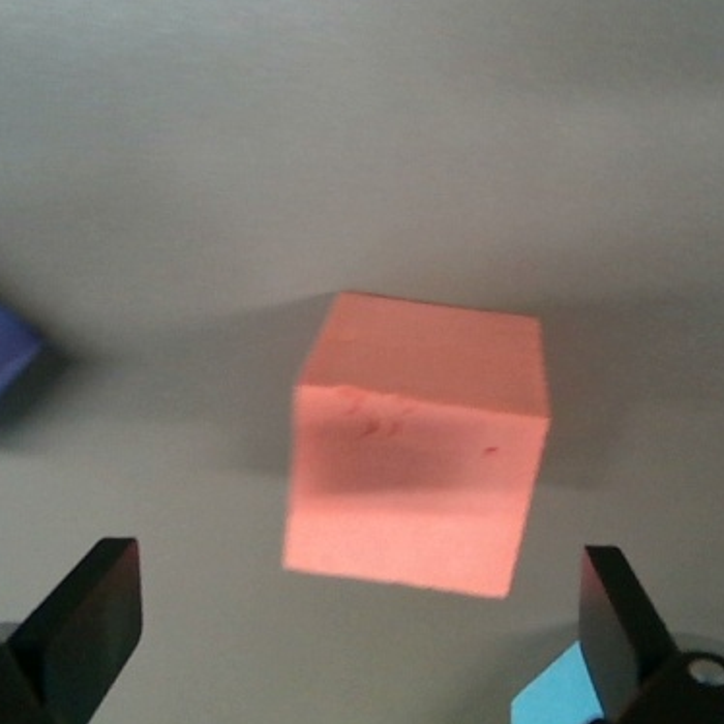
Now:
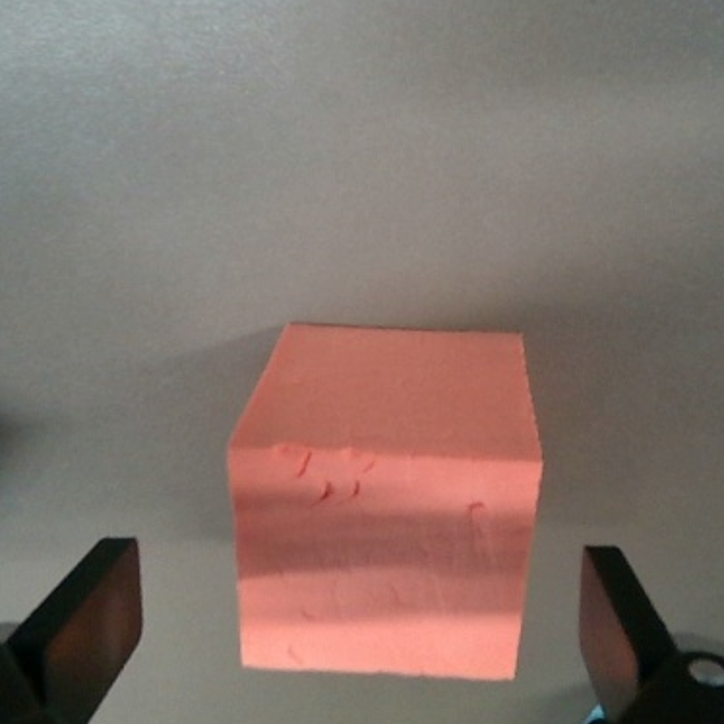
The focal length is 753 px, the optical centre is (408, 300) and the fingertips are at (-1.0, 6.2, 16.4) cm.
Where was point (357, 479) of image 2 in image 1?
[397, 419]
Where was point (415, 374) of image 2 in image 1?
[448, 342]
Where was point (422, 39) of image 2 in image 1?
[482, 40]
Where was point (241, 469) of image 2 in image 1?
[303, 403]
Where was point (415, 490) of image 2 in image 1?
[443, 433]
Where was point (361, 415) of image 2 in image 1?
[403, 369]
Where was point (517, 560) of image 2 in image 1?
[520, 497]
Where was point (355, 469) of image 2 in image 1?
[397, 411]
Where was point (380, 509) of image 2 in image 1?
[413, 446]
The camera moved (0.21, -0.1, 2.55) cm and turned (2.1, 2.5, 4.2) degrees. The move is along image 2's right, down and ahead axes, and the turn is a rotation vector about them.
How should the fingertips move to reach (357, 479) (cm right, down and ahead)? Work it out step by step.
Match in image 1: (397, 419)
Lens distortion: small
Corrected for the turn = (397, 419) rotated by (-2.1, -2.5, -4.2) degrees = (374, 449)
Parallax in y = 449 - 479 = -30 px
Pixels from centre = 449 - 300 = 149 px
Depth = (focal length · move down - pixels from centre · move ahead) / parallax = (753 · (-0.1) - 149 · 2.55) / (-30) = (-75.3 - 379.95) / (-30) = -455.25 / (-30) = 15.2 cm
Right of the camera = (x - centre x) · depth / focal length = (357 - 408) · 15.2 / 753 = -1.0 cm
Down from the camera = (y - centre y) · depth / focal length = (479 - 300) · 15.2 / 753 = 3.6 cm
From the fingertips = (right, down, depth) - fingertips = (-1.0, 3.6, 15.2) - (-1.0, 6.2, 16.4) = (0.0, -2.6, -1.2) cm
Would the fingertips close on that exact spot? no
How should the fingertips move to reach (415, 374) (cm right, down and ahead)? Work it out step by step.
Match in image 1: (448, 342)
Lens distortion: small
Corrected for the turn = (448, 342) rotated by (-2.1, -2.5, -4.2) degrees = (419, 368)
Parallax in y = 368 - 374 = -6 px, too small to triangulate
Depth by eye ≈ 17.8 cm
Right of the camera = (x - centre x) · depth / focal length = (415 - 408) · 17.8 / 753 = 0.2 cm
Down from the camera = (y - centre y) · depth / focal length = (374 - 300) · 17.8 / 753 = 1.7 cm
From the fingertips = (right, down, depth) - fingertips = (0.2, 1.7, 17.8) - (-1.0, 6.2, 16.4) = (1.2, -4.5, 1.4) cm
Would the fingertips close on that exact spot? no
